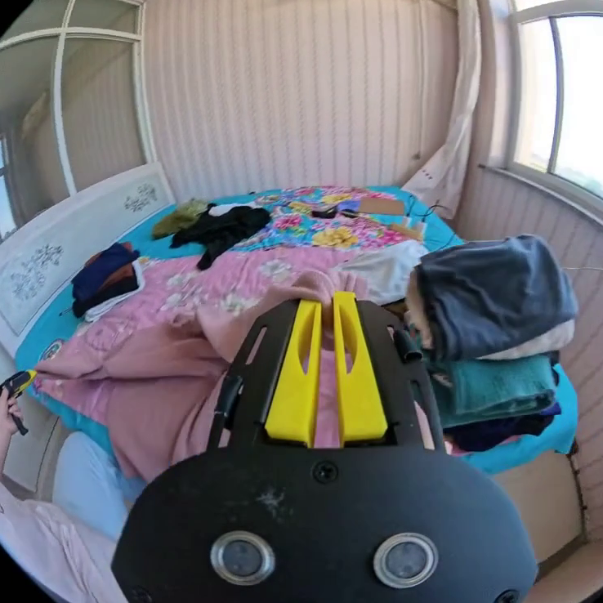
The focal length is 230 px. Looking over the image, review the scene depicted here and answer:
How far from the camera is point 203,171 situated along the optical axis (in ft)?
5.40

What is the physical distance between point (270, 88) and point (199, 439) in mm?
1974

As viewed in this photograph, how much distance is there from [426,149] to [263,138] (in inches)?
48.41

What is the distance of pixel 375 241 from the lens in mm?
903

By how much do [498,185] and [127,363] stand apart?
1.88m

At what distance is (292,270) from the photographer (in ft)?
2.54

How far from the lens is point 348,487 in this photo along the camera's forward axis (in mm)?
42

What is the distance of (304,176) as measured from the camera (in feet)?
5.36

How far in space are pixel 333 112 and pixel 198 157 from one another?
1.12 meters

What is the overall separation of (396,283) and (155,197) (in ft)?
6.30

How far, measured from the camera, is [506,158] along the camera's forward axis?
2.942 feet

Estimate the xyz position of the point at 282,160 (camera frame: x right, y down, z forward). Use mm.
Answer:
(-170, -1078, 1571)

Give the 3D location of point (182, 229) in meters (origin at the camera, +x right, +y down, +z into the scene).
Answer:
(-0.659, -0.386, 1.138)

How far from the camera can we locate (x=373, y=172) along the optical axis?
1528mm

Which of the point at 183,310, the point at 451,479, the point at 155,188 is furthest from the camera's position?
the point at 155,188

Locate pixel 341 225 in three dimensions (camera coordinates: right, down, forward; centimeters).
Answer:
(18.9, -36.4, 104.4)

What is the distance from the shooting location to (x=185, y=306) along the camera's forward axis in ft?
2.31

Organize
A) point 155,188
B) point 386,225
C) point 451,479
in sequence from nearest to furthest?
point 451,479
point 386,225
point 155,188

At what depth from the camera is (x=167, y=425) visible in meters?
0.40

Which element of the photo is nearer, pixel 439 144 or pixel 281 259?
pixel 281 259

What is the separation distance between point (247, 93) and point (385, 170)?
1201 millimetres

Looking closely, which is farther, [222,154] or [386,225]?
[222,154]

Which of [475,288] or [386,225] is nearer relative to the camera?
[475,288]
